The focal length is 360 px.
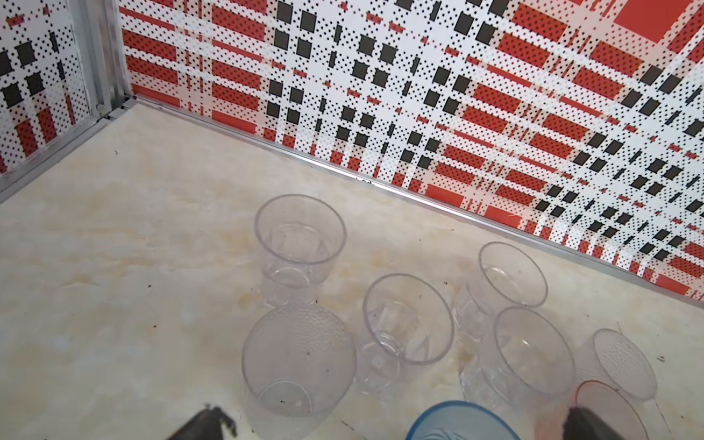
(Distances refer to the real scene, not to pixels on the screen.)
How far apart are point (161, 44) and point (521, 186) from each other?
582 mm

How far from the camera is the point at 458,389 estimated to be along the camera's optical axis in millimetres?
378

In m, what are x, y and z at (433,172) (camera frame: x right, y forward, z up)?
(0.143, 0.608, 0.076)

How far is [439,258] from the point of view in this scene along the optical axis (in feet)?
1.64

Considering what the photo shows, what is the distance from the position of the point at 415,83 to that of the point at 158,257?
0.38 meters

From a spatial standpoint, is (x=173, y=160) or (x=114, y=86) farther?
(x=114, y=86)

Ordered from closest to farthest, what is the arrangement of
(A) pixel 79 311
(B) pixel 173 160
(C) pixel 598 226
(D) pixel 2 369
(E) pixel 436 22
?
1. (D) pixel 2 369
2. (A) pixel 79 311
3. (E) pixel 436 22
4. (B) pixel 173 160
5. (C) pixel 598 226

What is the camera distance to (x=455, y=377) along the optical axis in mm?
385

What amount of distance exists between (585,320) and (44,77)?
76.7 cm

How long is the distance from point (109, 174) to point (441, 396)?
43.6 centimetres

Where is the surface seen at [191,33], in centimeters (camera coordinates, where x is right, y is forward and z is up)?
(-21.1, 51.8, 23.5)

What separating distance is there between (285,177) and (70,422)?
1.079ft

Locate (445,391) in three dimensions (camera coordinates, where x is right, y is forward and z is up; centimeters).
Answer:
(10.0, 37.1, -16.9)

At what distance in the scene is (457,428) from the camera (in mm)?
225

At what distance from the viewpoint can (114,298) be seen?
354mm

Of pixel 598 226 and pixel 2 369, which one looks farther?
pixel 598 226

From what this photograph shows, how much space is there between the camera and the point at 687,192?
536 millimetres

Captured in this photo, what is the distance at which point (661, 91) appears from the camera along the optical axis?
17.86 inches

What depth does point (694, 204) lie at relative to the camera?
0.55 m

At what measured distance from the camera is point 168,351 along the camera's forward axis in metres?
0.33

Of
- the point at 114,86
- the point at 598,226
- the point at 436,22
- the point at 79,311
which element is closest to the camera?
the point at 79,311

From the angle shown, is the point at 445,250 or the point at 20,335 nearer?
the point at 20,335

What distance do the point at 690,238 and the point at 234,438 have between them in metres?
0.76
